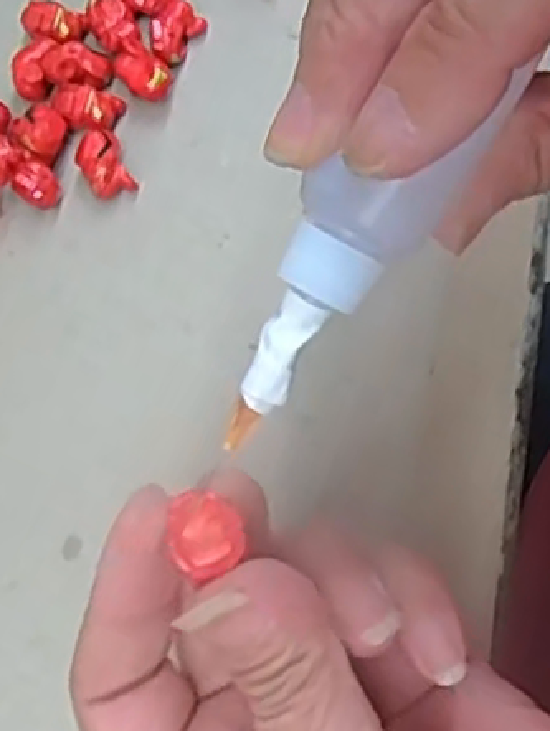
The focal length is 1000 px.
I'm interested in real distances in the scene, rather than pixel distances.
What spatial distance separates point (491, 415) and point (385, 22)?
0.540ft

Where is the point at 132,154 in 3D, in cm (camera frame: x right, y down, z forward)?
(-4.4, -6.6, 30.8)

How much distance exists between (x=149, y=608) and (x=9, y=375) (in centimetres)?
11.5

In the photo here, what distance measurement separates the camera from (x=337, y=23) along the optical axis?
5.99 inches

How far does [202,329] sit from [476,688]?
127 mm

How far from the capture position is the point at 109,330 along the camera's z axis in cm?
29.5

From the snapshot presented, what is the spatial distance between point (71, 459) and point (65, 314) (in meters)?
0.043

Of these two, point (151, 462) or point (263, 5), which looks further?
point (263, 5)

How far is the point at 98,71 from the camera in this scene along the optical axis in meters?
0.305

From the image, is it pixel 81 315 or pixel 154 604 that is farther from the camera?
pixel 81 315

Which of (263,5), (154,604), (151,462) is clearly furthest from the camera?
(263,5)

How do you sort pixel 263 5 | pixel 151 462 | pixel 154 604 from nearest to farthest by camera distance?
pixel 154 604 < pixel 151 462 < pixel 263 5

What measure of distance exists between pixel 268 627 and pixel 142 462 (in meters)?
0.109

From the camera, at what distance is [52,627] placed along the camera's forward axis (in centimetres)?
27.3

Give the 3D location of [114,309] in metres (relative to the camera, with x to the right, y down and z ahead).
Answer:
(-0.047, -0.017, 0.296)

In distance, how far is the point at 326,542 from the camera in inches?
8.24

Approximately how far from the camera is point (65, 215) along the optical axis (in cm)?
30.2

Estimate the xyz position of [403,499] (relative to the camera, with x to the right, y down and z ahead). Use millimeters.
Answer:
(36, 37, 283)

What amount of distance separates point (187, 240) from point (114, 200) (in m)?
0.026

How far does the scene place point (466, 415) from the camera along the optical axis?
11.43 inches

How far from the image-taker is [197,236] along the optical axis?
0.299m

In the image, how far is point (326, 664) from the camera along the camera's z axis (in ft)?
0.616

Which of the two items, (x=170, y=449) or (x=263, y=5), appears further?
(x=263, y=5)
